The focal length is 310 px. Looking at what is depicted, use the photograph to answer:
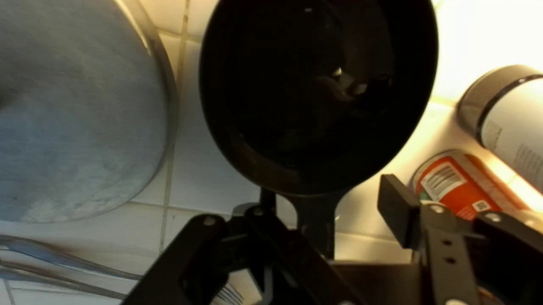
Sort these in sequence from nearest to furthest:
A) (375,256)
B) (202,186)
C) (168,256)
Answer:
(168,256)
(202,186)
(375,256)

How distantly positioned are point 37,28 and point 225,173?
0.373 ft

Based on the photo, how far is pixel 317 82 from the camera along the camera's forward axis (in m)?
0.158

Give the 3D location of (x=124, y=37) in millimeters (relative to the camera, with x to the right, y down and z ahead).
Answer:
(-59, -46, 122)

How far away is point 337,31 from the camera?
0.484ft

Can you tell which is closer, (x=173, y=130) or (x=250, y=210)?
(x=250, y=210)

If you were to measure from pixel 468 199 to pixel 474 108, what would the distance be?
49 mm

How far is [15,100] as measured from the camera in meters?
0.132

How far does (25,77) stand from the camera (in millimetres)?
127

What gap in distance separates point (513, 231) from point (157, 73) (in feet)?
0.483

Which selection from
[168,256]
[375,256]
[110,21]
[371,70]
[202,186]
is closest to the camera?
[168,256]

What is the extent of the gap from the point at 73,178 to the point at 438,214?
0.171m

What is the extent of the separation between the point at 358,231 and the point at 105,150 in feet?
0.583

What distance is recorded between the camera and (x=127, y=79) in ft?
0.430

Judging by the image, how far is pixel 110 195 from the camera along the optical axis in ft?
0.551

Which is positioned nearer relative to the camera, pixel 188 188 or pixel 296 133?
pixel 296 133

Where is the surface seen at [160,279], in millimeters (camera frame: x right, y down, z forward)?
(-32, 35, 88)

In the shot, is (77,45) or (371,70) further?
(371,70)

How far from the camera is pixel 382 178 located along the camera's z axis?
16.1cm

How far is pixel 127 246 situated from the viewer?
227 millimetres

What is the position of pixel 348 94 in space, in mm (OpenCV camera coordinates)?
(38, -31, 160)

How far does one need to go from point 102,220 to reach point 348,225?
172mm

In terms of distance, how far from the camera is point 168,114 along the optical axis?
14.3 centimetres
